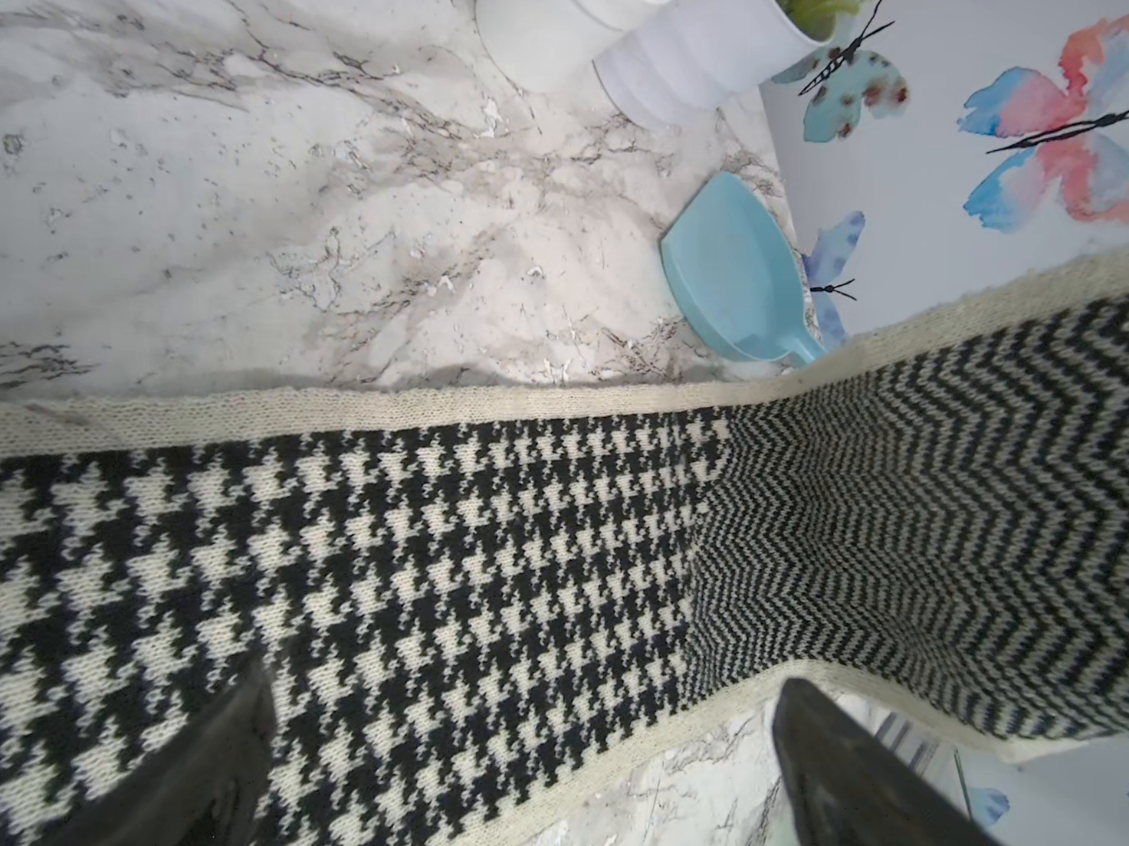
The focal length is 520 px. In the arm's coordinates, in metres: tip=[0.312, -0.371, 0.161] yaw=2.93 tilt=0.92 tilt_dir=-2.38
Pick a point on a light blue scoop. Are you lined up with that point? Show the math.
Light blue scoop: pixel (732, 273)
Where the gripper would land if it went straight down: (304, 618)
Error right in the image ≈ 0.304 m
Error up in the image ≈ 0.225 m
Image right, in the arm's axes = (cos(yaw), sin(yaw)) = (cos(2.93), sin(2.93)) = (-0.978, 0.210)
Image up, in the arm's axes = (-sin(yaw), cos(yaw)) = (-0.210, -0.978)
Move = error right × image right + error up × image up = 0.304 × (-0.978, 0.210) + 0.225 × (-0.210, -0.978) = (-0.345, -0.156) m
Goal = tip + move = (0.312, -0.371) + (-0.345, -0.156) = (-0.033, -0.527) m
Distance to move = √((-0.345)² + (-0.156)²) = 0.379 m
Lined up (within 0.02 m)? 0.379 ≥ 0.02, so no
